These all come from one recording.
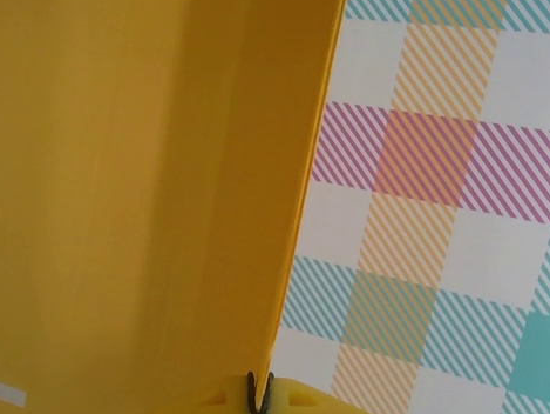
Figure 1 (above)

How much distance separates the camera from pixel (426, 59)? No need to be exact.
19 inches.
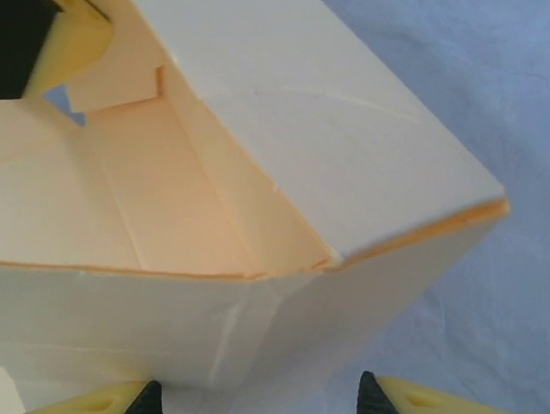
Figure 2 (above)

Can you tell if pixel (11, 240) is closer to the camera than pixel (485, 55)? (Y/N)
Y.
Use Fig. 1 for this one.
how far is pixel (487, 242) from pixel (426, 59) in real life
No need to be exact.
8 inches.
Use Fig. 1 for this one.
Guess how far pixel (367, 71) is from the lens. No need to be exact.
20 inches.
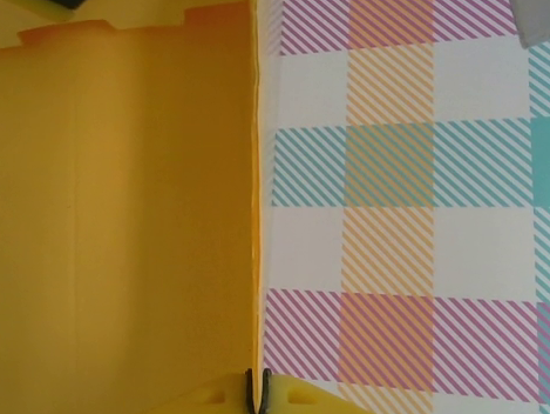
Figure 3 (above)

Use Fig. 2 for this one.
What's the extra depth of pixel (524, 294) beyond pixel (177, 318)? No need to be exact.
5 inches.
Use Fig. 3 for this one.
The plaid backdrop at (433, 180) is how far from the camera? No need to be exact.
18 inches.
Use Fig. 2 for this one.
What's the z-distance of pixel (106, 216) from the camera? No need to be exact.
8 inches.
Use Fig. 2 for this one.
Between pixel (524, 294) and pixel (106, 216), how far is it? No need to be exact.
7 inches.
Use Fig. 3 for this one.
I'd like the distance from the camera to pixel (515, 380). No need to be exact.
16 inches.
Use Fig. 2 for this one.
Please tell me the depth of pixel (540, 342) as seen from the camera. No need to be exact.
8 inches.
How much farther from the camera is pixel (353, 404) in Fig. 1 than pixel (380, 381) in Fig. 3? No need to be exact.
3 inches.
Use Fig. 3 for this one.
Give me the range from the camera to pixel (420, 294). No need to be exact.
18 inches.
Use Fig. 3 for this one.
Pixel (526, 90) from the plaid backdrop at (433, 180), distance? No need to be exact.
5 inches.
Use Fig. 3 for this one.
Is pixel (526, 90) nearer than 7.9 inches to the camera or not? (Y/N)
N.
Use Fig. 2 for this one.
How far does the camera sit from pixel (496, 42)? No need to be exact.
10 inches.
